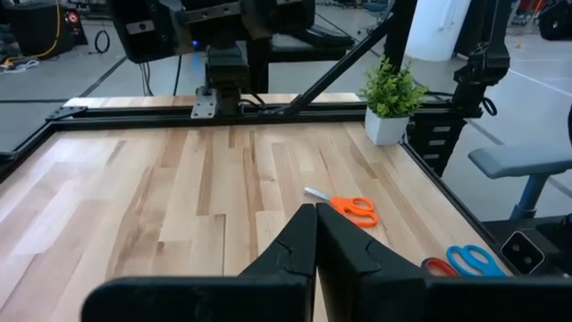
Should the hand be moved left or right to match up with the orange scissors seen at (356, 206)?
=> Right!
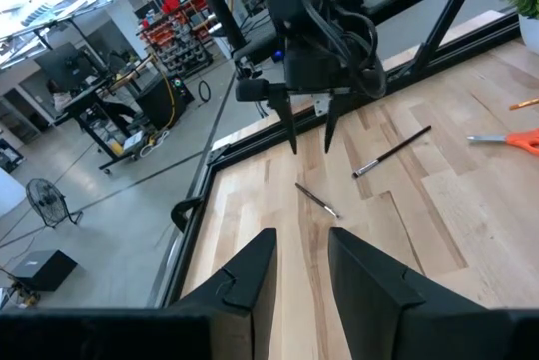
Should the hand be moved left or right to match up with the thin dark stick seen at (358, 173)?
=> Right!
